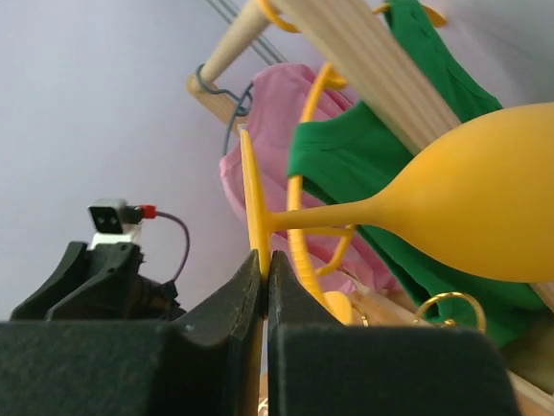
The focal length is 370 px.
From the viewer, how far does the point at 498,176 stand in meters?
0.118

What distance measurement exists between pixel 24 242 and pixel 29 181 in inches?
5.24

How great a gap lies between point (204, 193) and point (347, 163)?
64.3 cm

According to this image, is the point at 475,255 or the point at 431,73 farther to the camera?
the point at 431,73

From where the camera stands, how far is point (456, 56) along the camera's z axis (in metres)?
0.471

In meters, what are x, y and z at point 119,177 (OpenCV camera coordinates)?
(-0.347, -0.067, 0.828)

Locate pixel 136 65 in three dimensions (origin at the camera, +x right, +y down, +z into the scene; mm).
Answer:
(-298, -303, 797)

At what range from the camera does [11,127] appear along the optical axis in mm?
753

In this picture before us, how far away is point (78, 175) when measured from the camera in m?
0.803

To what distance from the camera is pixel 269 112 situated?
0.690 m

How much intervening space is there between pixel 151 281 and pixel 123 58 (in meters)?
0.524

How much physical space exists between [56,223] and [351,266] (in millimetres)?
631

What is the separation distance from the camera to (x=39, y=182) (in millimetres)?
785

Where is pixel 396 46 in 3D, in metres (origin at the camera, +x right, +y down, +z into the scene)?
(0.094, -0.127, 0.291)

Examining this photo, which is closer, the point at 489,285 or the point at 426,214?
the point at 426,214

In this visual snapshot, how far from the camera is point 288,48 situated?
0.816 m

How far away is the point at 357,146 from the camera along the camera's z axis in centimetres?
30.1

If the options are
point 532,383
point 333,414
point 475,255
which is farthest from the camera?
point 532,383

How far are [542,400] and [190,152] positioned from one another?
0.759 meters

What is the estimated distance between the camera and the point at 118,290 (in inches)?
16.49

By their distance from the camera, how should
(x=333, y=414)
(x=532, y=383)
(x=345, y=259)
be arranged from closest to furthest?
(x=333, y=414) → (x=532, y=383) → (x=345, y=259)

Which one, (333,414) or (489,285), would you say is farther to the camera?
(489,285)

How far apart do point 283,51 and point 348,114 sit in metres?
0.616
